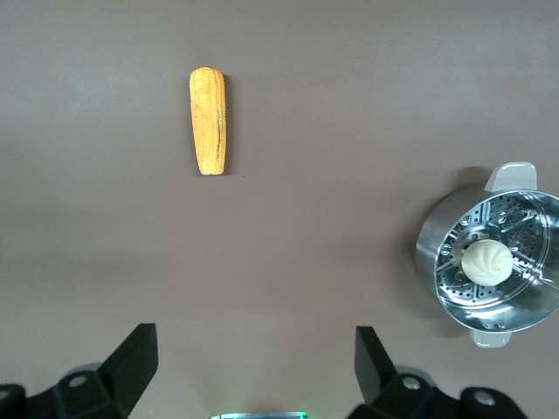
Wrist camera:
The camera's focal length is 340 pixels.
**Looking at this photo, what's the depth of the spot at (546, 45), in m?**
Approx. 0.512 m

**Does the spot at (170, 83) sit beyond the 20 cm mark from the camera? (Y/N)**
Y

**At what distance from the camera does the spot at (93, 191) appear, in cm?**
Approx. 55.4 cm

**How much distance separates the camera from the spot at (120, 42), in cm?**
Approx. 49.9 cm

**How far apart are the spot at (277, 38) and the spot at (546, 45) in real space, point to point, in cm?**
Approx. 41.0 cm

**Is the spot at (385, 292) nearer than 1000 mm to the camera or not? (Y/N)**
Y

